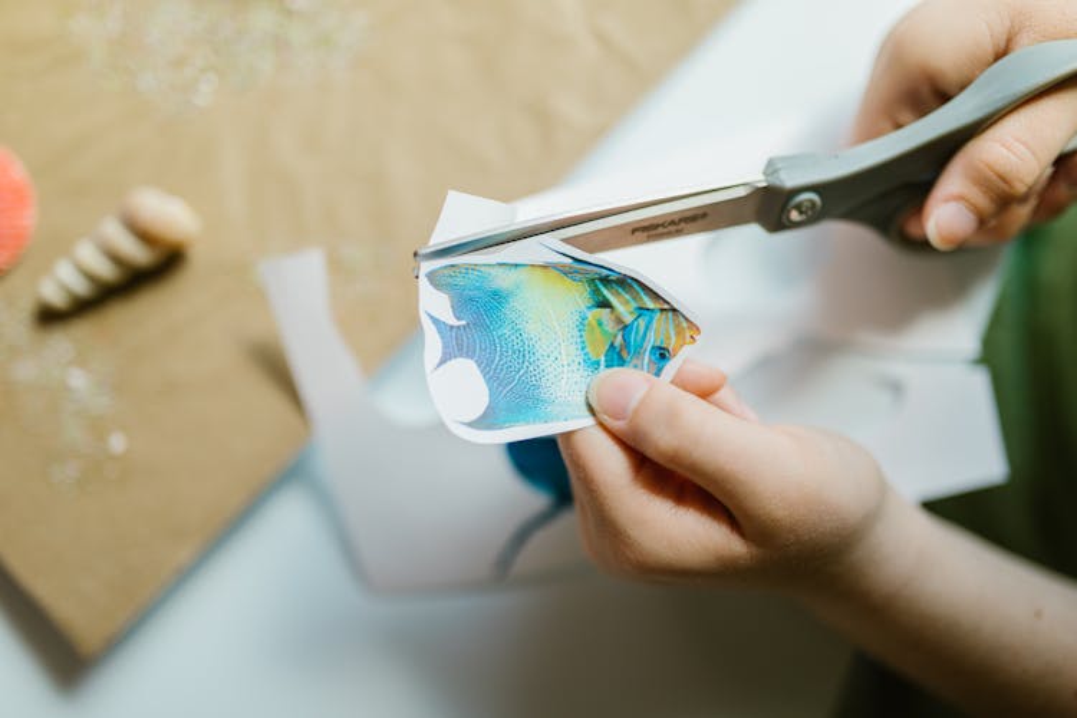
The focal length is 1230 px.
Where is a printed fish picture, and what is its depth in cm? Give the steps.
Position in the image: (539, 338)
Endpoints: (427, 355), (682, 312)
Span in the image = sqrt((682 - 427)^2 + (355 - 312)^2) = 259 px
Physical span: about 6.8 cm
Distance from the camera = focal length * physical span / span in the image = 1230 * 6.8 / 259 = 32.3 cm
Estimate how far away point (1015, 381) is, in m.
0.444
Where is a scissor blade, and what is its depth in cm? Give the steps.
Position in the image: (622, 223)
Endpoints: (415, 252), (757, 203)
Span in the image = sqrt((757 - 415)^2 + (252 - 203)^2) = 345 px
Physical span: about 9.4 cm
Distance from the camera = focal length * physical span / span in the image = 1230 * 9.4 / 345 = 33.5 cm
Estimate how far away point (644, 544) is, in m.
0.325
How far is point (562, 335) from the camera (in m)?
0.326
